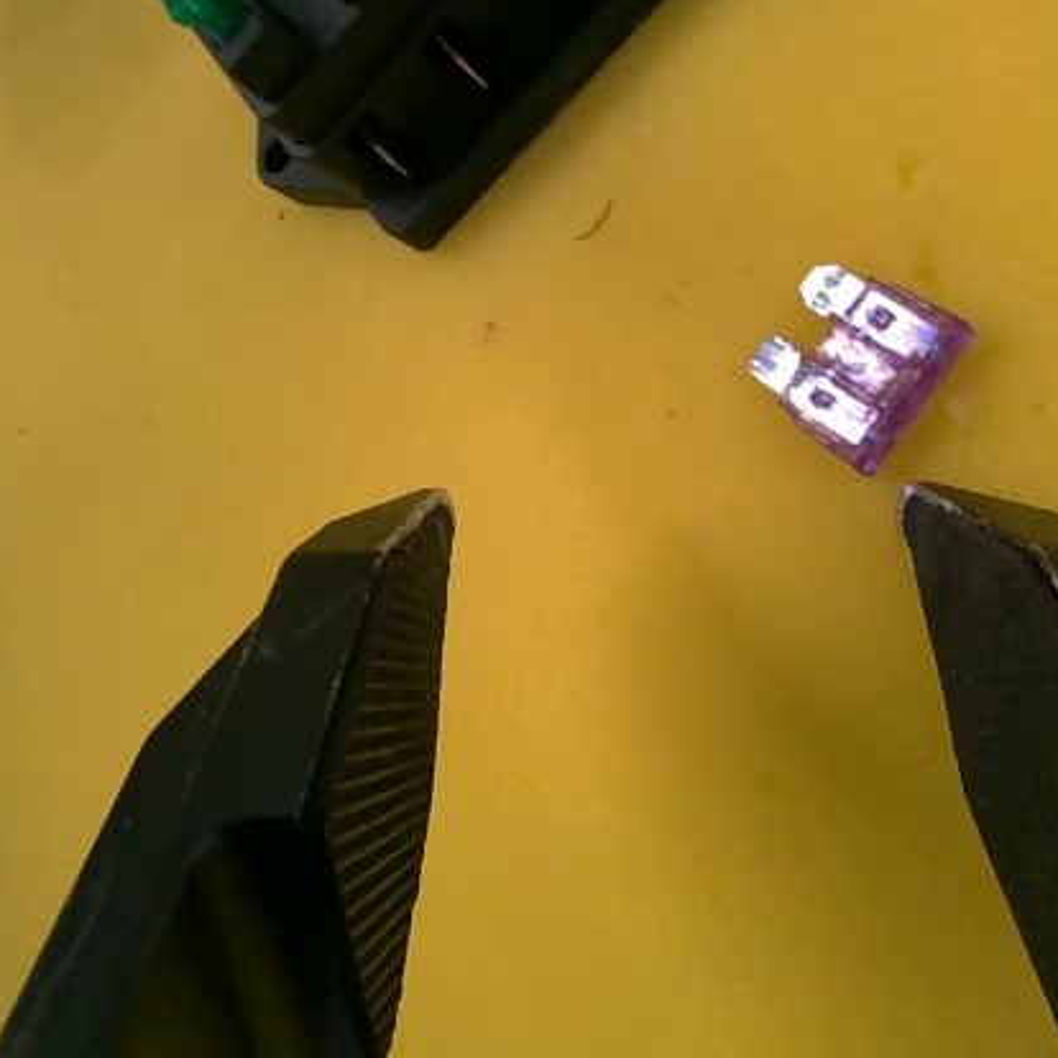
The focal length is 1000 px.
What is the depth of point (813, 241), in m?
0.111
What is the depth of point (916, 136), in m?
0.106
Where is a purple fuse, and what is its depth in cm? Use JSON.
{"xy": [893, 343], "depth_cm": 10.1}
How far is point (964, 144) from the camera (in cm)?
10.4
